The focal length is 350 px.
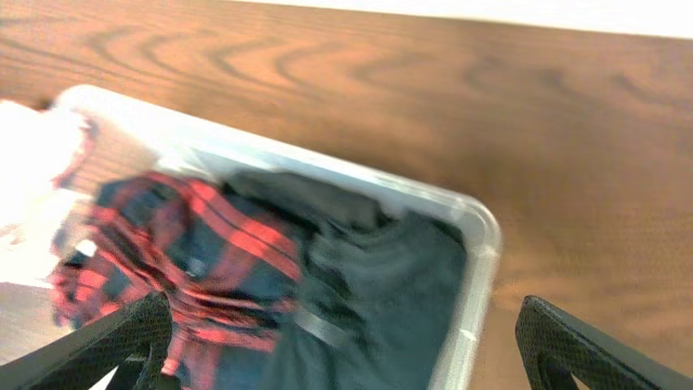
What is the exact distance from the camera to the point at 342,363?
9.41 inches

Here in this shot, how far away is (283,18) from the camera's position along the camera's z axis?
19.00 inches

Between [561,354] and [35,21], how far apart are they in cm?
75.9

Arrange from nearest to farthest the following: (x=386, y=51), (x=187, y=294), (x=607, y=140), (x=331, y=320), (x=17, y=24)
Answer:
1. (x=331, y=320)
2. (x=187, y=294)
3. (x=607, y=140)
4. (x=386, y=51)
5. (x=17, y=24)

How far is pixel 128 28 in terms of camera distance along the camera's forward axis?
0.511 meters

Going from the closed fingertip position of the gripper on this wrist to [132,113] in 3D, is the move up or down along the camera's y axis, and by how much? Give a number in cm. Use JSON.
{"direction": "up", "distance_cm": 10.5}

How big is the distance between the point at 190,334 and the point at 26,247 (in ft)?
0.960

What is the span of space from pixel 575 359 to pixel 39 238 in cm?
53.1

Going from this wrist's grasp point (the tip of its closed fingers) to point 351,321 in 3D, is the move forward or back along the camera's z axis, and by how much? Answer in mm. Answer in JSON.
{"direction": "forward", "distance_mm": 161}

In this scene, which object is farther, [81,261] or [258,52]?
[258,52]

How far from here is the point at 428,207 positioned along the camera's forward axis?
25.8cm

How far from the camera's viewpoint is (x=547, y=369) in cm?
8.3

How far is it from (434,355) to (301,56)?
387 mm

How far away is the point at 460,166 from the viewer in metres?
0.395

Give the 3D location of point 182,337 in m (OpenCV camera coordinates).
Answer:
(-0.128, 0.115, 0.278)

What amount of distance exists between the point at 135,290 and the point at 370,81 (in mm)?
339

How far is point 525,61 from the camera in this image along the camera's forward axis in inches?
16.69

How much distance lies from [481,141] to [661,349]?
0.257 metres

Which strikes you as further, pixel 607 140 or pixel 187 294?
pixel 607 140

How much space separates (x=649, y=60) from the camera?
406 millimetres

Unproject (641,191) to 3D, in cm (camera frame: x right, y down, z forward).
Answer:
(31.3, -0.2, 36.5)

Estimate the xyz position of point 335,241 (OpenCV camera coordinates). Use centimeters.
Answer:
(-0.6, 3.7, 27.4)

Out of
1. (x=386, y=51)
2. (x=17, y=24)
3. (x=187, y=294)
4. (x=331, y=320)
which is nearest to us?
(x=331, y=320)

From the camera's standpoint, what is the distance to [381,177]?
0.851 feet

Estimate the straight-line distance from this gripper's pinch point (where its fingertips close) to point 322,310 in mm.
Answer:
171

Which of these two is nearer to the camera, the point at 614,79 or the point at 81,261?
the point at 81,261

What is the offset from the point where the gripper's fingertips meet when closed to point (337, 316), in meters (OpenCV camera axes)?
(-0.004, 0.055, 0.161)
